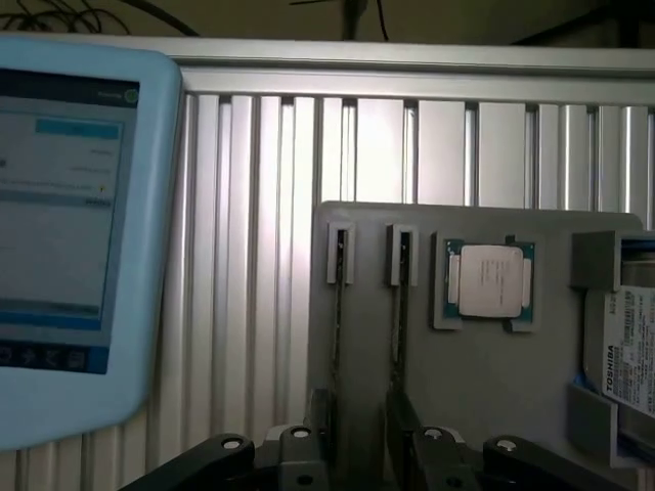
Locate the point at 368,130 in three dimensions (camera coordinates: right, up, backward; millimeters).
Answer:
(27, 78, -260)

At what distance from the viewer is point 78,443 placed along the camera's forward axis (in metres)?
0.25

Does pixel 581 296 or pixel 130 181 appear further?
pixel 581 296

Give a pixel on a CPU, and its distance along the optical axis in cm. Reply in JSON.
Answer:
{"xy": [492, 280], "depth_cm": 23.6}

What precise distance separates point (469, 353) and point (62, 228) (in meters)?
0.25

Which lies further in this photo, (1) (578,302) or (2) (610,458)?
(1) (578,302)

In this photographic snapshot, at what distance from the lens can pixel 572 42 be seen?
1.10 m

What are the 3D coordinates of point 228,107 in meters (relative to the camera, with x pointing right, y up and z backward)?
(-0.064, 0.093, -0.263)

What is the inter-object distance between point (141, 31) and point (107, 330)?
4.073 ft

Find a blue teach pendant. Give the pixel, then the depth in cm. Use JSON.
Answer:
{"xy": [71, 234], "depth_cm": 22.5}

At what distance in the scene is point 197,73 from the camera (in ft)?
0.86

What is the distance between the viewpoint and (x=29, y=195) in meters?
0.23

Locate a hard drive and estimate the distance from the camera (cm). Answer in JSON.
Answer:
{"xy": [625, 343], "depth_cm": 20.9}

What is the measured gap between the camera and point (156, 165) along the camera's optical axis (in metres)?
0.22

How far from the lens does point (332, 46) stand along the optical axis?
26.0 cm

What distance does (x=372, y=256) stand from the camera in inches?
9.85

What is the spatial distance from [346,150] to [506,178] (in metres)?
0.10

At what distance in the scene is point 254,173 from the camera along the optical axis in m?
0.26

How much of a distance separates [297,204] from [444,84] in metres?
0.12
